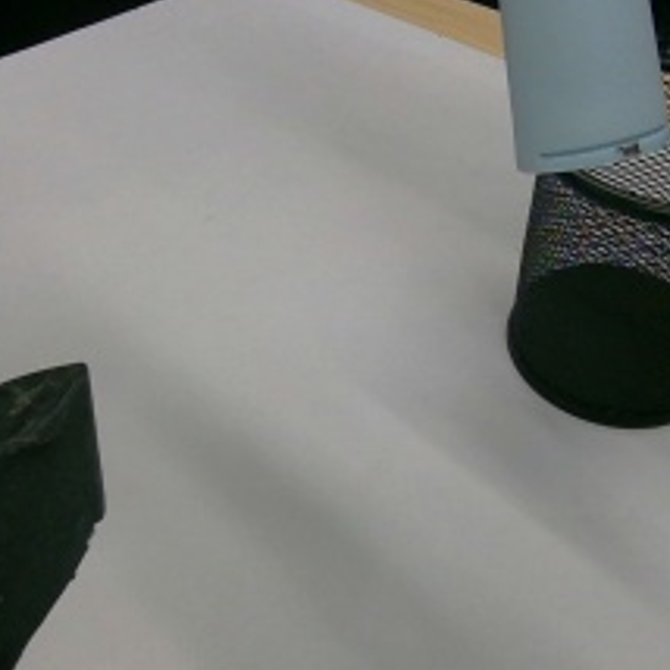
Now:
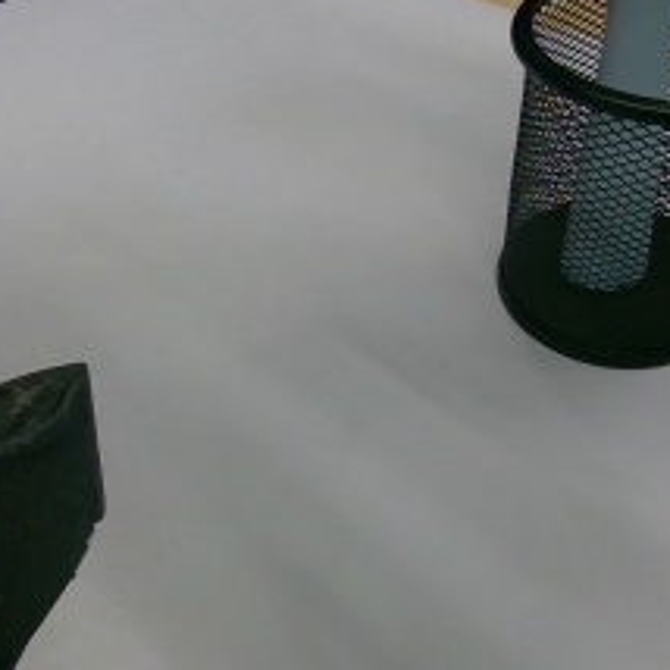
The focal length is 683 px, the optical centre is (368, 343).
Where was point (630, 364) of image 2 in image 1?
[630, 424]
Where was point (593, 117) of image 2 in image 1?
[599, 209]
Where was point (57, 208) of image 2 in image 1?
[96, 251]
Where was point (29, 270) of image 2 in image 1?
[70, 312]
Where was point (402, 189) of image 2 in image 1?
[420, 244]
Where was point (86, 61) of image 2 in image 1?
[123, 106]
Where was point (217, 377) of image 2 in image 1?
[245, 421]
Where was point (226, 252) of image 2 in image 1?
[255, 300]
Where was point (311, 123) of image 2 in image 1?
[335, 176]
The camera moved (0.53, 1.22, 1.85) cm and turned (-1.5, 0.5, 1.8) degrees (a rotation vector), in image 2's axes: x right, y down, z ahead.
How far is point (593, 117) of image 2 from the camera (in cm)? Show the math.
Same point in image 1: (599, 209)
Lens distortion: small
With the camera's turn undone = (599, 209) rotated by (1.5, -0.5, -1.8) degrees = (589, 184)
Parallax in y = 184 - 117 = 67 px
Pixels from centre = 184 - 343 = -159 px
Depth = (focal length * move down - pixels from centre * move ahead) / parallax = (683 * 1.22 - (-159) * 1.85) / 67 = (833.26 - (-294.15)) / 67 = 1127.41 / 67 = 16.8 cm
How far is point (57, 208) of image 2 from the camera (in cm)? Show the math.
Same point in image 1: (96, 251)
Lens distortion: small
With the camera's turn undone = (96, 251) rotated by (1.5, -0.5, -1.8) degrees = (85, 241)
Parallax in y = 241 - 208 = 33 px
Pixels from centre = 241 - 343 = -102 px
Depth = (focal length * move down - pixels from centre * move ahead) / parallax = (683 * 1.22 - (-102) * 1.85) / 33 = (833.26 - (-188.7)) / 33 = 1021.96 / 33 = 31.0 cm
